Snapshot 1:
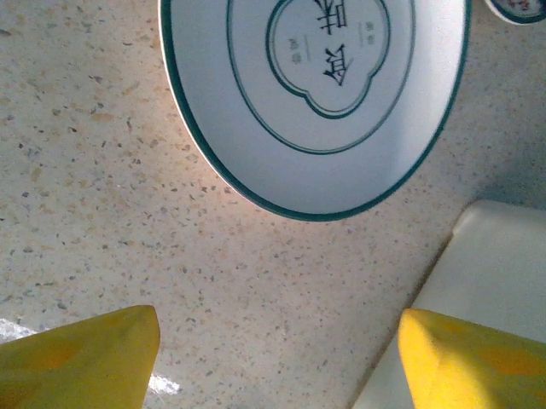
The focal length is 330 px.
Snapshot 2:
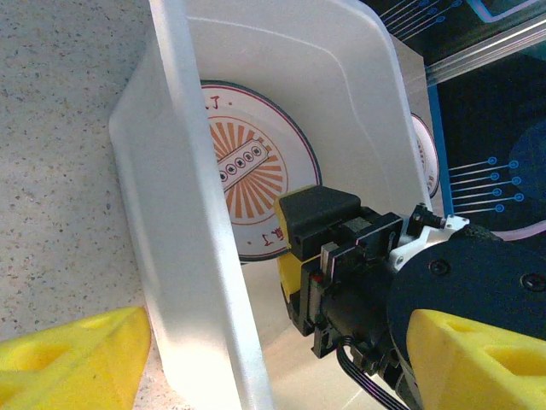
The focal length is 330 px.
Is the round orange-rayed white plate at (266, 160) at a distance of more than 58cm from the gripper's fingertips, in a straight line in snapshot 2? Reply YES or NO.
NO.

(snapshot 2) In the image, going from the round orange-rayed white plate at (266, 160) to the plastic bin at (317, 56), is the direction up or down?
Up.

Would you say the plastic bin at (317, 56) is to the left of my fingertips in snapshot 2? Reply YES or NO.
NO.

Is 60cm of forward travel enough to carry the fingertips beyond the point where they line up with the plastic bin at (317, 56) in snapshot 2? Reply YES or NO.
YES.

